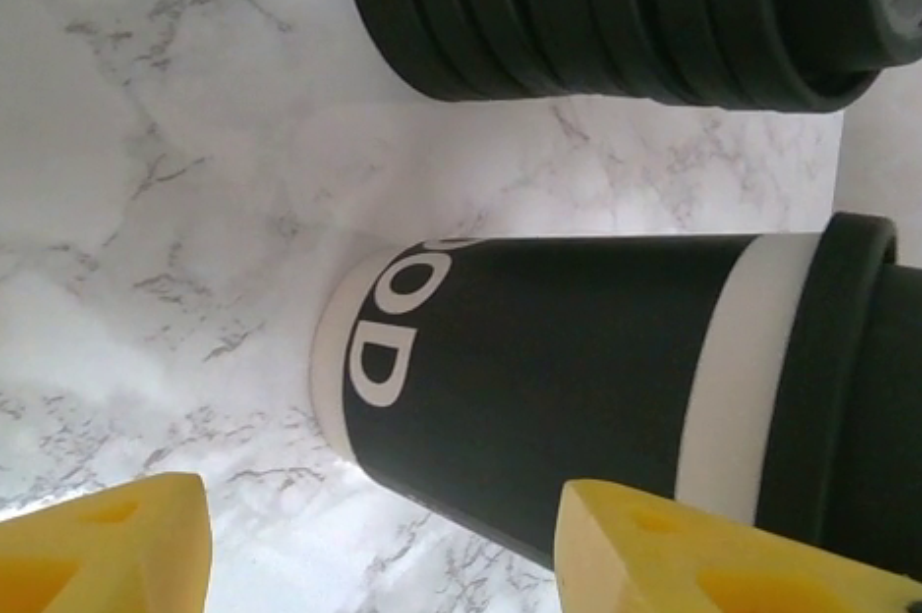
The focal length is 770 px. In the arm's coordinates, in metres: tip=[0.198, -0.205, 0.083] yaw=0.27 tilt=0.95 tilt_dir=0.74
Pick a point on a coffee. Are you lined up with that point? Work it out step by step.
Coffee: at (578, 378)
Going straight down, the gripper lands at: (74, 396)
Offset right in the image ≈ 0.051 m
Offset up in the image ≈ 0.008 m
Image right, in the arm's axes = (cos(yaw), sin(yaw)) = (cos(0.27), sin(0.27)) = (0.964, 0.267)
Image up, in the arm's axes = (-sin(yaw), cos(yaw)) = (-0.267, 0.964)
Move = offset right * image right + offset up * image up = 0.051 * (0.964, 0.267) + 0.008 * (-0.267, 0.964) = (0.047, 0.021) m
New position = tip + move = (0.198, -0.205) + (0.047, 0.021) = (0.245, -0.184) m
Length of the move = sqrt(0.047^2 + 0.021^2) = 0.051 m
Lined up (within 0.02 m)? 0.051 >= 0.02, so no
